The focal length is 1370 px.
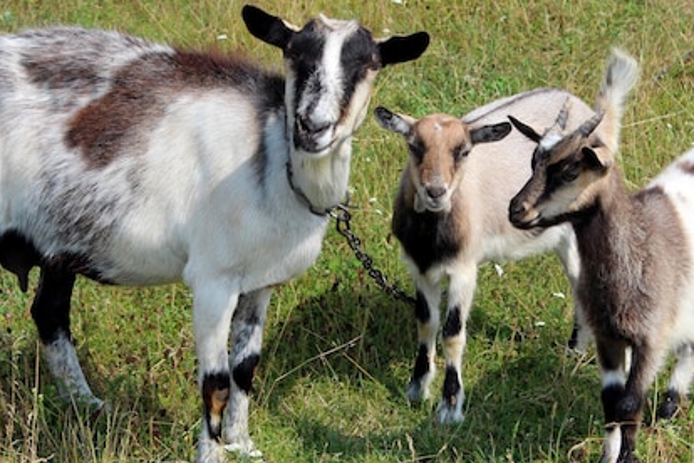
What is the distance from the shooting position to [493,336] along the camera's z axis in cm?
681

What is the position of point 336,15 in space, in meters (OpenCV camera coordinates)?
(-0.07, -1.41, 8.93)

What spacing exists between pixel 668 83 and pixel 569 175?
3.44 meters

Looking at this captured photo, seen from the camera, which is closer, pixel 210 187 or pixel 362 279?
pixel 210 187

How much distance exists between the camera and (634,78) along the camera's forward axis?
18.3 ft

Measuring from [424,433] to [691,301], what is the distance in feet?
4.17

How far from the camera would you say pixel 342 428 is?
6.03m

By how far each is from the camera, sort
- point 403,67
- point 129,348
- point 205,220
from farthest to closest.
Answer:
point 403,67, point 129,348, point 205,220

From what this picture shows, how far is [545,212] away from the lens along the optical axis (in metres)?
5.12

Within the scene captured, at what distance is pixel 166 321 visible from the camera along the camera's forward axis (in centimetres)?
663

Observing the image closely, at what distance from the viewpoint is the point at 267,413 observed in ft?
19.9

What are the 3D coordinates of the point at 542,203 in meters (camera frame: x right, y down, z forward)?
(0.73, -0.10, 5.10)

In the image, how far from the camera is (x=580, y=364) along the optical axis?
20.7 ft

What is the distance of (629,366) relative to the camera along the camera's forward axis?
18.5 ft

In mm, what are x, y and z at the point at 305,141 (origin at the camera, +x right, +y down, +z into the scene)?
(-146, -320, 4875)

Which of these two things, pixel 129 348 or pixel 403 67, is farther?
pixel 403 67

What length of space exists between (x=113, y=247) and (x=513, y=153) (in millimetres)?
2391

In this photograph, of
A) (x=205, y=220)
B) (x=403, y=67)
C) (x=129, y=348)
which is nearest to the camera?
(x=205, y=220)

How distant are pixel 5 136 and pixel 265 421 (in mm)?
1646

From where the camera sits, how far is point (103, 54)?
19.1 ft

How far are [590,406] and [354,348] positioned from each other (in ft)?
4.01

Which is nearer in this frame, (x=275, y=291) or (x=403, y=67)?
(x=275, y=291)

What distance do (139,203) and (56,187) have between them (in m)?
0.37
